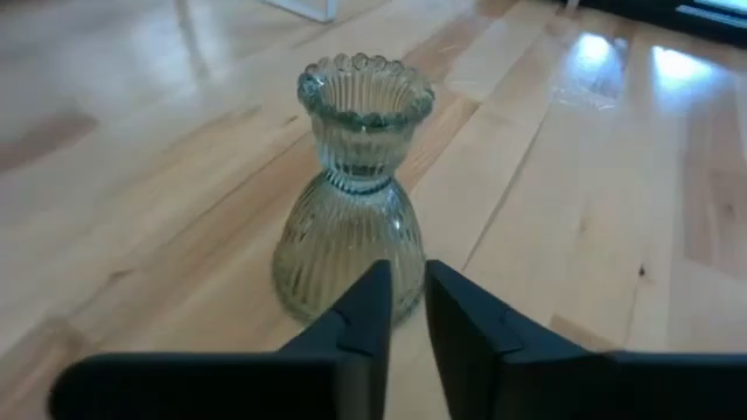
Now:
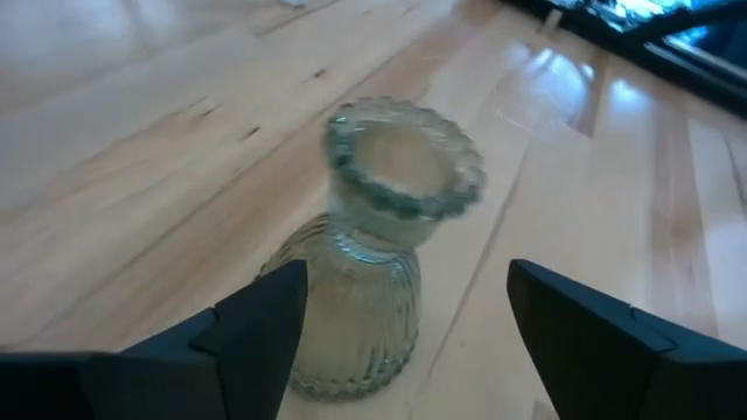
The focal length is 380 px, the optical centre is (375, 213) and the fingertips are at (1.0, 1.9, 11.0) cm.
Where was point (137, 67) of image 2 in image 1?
[195, 85]
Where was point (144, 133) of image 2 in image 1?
[205, 129]
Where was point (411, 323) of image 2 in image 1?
[416, 249]
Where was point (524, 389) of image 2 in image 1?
[541, 305]
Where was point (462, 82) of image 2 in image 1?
[481, 64]
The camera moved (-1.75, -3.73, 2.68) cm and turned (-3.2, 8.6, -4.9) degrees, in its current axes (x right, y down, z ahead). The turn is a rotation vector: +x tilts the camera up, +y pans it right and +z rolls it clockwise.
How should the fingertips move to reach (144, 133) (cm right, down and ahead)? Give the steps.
Match in image 1: (205, 129)
Lens distortion: small
With the camera's turn undone = (205, 129) rotated by (3.2, -8.6, 4.9) degrees = (137, 80)
Shift in y = 80 - 133 = -53 px
Pixels from centre = 80 - 213 = -133 px
Depth = (focal length * move down - pixels from centre * move ahead) / shift = (380 * (-3.73) - (-133) * 2.68) / (-53) = (-1417.4 - (-356.44)) / (-53) = -1060.96 / (-53) = 20.0 cm
Right of the camera ≈ -12.3 cm
Down from the camera ≈ -4.3 cm
From the fingertips = (right, down, depth) - fingertips = (-12.3, -4.3, 20.0) - (1.0, 1.9, 11.0) = (-13.3, -6.2, 9.0) cm
Between the fingers? no
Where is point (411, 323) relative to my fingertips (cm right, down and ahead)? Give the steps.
Match in image 1: (416, 249)
Lens distortion: small
With the camera's turn undone = (416, 249) rotated by (3.2, -8.6, 4.9) degrees = (357, 228)
Shift in y = 228 - 323 = -95 px
Pixels from centre = 228 - 213 = 15 px
Depth = (focal length * move down - pixels from centre * move ahead) / shift = (380 * (-3.73) - 15 * 2.68) / (-95) = (-1417.4 - 40.2) / (-95) = -1457.6 / (-95) = 15.3 cm
Right of the camera = (x - centre x) * depth / focal length = (411 - 375) * 15.3 / 380 = 1.4 cm
Down from the camera = (y - centre y) * depth / focal length = (323 - 213) * 15.3 / 380 = 4.4 cm
From the fingertips = (right, down, depth) - fingertips = (1.4, 4.4, 15.3) - (1.0, 1.9, 11.0) = (0.4, 2.5, 4.3) cm
Between the fingers? no
